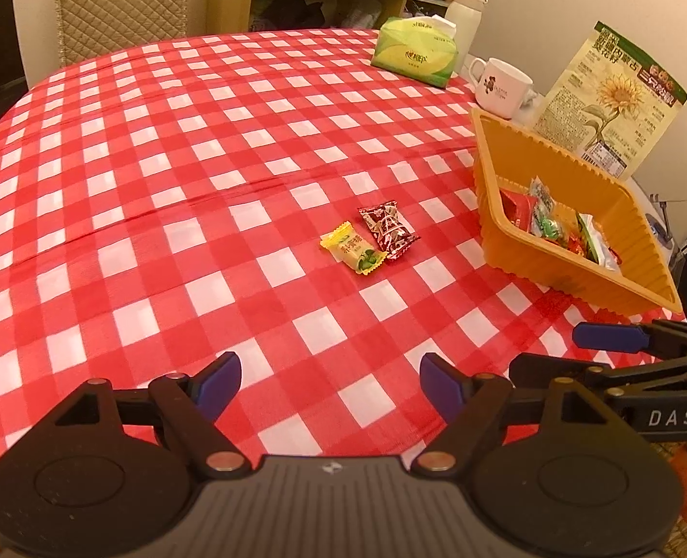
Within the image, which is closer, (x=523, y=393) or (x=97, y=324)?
(x=523, y=393)

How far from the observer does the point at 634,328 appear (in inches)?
7.26

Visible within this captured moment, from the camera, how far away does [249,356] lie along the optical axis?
0.22 m

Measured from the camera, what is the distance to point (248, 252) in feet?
0.87

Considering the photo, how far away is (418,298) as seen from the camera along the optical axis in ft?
0.91

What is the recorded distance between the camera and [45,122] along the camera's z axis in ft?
1.01

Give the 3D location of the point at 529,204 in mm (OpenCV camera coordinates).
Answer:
(183, -72, 315)

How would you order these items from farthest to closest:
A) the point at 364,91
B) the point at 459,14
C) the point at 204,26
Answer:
the point at 204,26 > the point at 459,14 > the point at 364,91

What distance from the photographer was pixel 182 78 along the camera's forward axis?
0.41 m

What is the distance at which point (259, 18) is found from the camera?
3.656 feet

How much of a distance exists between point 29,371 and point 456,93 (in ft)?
2.24

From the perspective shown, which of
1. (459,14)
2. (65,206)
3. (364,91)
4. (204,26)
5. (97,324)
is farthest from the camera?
(204,26)

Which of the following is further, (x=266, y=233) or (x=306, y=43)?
(x=306, y=43)

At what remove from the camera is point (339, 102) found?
0.43 m

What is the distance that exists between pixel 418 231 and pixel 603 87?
453 millimetres

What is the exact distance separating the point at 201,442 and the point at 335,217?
0.840 feet

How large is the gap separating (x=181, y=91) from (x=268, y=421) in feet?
1.33

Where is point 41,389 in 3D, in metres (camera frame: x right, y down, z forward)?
(-0.197, 0.074, 0.166)

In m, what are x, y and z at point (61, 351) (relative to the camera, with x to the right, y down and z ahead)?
(-0.189, 0.050, 0.185)

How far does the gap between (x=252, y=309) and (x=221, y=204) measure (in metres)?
0.10

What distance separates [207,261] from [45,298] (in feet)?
0.44

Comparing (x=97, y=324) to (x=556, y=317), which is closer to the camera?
(x=97, y=324)

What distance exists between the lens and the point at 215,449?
0.06 metres
